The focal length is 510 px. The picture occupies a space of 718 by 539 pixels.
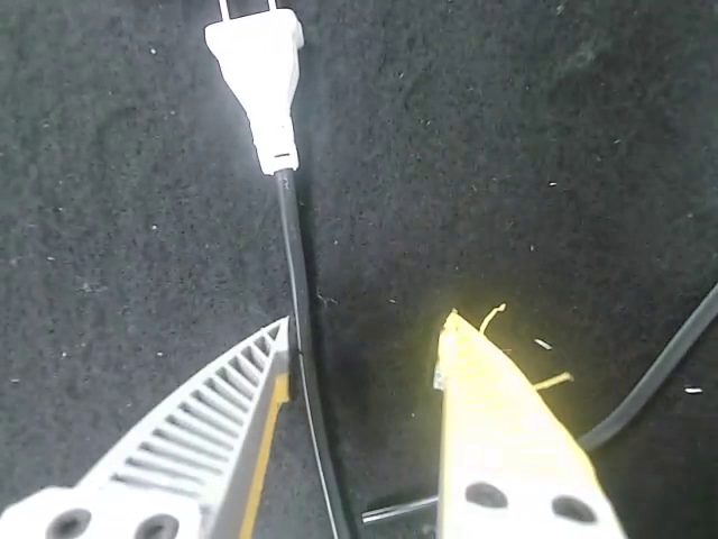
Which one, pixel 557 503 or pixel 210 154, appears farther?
pixel 210 154

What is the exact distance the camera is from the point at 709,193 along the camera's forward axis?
0.441 ft

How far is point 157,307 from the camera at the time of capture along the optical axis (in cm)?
14.7

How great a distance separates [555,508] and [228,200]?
11.1 centimetres

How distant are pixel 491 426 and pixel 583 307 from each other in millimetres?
61

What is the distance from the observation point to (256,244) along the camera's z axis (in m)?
0.145

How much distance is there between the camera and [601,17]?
0.141m

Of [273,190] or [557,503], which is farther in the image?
[273,190]

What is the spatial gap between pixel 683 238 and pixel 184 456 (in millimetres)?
131

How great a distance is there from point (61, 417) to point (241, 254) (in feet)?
0.230

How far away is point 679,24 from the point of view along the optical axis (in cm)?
13.9

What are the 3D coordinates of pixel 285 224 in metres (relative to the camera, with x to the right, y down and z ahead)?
(-0.017, -0.011, 0.144)

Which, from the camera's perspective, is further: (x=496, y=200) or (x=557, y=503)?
(x=496, y=200)

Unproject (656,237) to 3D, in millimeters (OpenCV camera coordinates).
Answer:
(82, -6, 135)

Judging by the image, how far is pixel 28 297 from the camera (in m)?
0.151

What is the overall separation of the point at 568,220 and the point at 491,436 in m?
0.074

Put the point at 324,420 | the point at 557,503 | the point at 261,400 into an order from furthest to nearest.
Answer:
the point at 324,420 > the point at 261,400 > the point at 557,503

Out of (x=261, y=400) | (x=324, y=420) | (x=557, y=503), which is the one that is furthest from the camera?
(x=324, y=420)

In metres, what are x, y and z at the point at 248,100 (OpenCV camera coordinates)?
(-0.026, -0.043, 0.138)

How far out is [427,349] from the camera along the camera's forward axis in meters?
0.138

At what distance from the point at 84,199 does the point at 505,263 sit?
122 mm

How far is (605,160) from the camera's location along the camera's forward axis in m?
0.138

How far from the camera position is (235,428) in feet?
0.297
